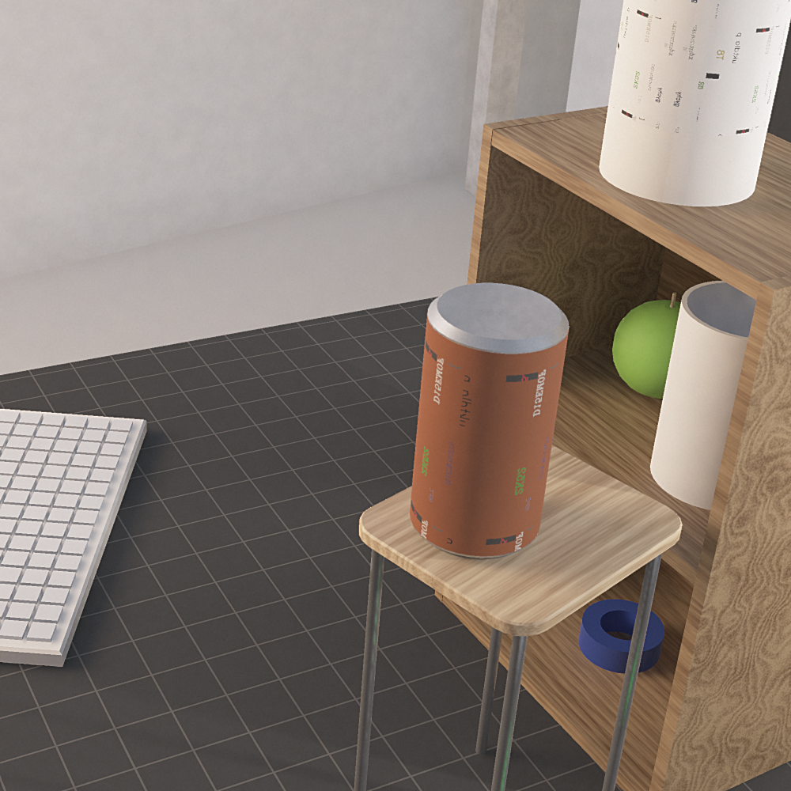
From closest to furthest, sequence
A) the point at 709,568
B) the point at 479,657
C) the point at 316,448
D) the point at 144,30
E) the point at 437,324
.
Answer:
1. the point at 437,324
2. the point at 709,568
3. the point at 479,657
4. the point at 316,448
5. the point at 144,30

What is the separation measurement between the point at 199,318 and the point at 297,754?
260.8 cm

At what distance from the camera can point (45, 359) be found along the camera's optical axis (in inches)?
126.28

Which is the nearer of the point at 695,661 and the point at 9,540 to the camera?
the point at 695,661

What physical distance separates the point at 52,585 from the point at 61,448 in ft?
0.582

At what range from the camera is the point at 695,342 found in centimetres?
79.1

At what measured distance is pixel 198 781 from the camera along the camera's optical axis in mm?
864

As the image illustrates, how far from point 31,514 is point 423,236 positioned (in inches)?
116.29

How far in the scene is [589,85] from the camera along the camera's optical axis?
126.40 inches

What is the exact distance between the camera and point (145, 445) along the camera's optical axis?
1.186 m

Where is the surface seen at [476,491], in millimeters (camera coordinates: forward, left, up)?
(668, -38, -45)

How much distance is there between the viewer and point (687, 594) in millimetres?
1041

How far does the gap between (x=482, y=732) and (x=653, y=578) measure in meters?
0.202

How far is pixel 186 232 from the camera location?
12.598 ft

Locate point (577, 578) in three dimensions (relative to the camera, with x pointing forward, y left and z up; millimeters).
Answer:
(685, -88, -89)

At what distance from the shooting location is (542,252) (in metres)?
0.921

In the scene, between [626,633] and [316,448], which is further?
[316,448]

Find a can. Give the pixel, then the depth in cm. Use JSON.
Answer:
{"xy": [486, 418], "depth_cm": 64.7}
